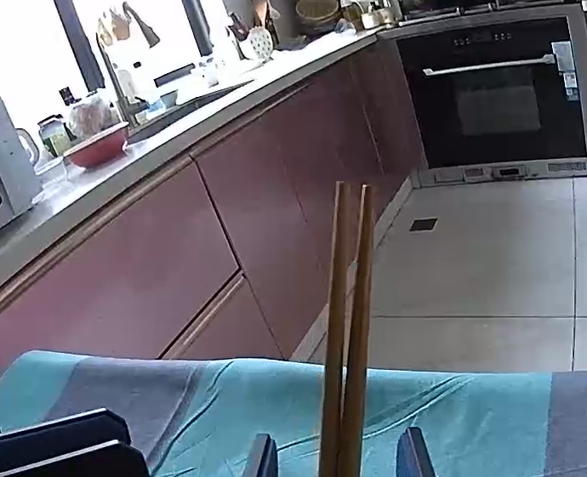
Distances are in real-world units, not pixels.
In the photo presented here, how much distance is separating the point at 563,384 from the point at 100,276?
81.5 cm

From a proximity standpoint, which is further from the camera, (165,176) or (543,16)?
(543,16)

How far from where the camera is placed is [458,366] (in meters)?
1.319

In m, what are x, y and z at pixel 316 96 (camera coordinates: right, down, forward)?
(0.072, -0.478, 1.709)

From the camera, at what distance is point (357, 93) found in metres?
2.021

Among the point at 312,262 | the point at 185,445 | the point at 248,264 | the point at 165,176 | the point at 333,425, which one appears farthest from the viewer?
the point at 312,262

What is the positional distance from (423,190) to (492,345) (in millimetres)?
1166

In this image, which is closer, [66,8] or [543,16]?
[66,8]

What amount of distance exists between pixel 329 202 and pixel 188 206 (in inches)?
27.51

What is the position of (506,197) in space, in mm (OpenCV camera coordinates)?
(894, -194, 2090)

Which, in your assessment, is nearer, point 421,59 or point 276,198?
point 276,198

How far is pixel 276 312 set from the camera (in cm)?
139.1

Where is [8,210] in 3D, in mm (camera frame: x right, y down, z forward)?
(-543, -72, 894)

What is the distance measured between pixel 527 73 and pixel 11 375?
208.6 centimetres

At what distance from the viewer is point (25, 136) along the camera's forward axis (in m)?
1.296

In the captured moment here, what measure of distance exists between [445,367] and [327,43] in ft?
4.572

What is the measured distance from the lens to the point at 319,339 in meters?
1.544

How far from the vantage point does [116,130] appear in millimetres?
1151

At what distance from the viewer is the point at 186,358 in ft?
3.505

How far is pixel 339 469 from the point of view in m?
0.142

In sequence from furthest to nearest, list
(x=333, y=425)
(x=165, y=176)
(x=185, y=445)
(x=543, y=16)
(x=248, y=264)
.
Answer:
1. (x=543, y=16)
2. (x=248, y=264)
3. (x=165, y=176)
4. (x=185, y=445)
5. (x=333, y=425)

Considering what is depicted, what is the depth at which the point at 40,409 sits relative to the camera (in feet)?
1.443

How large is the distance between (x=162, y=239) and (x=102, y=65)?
1023mm
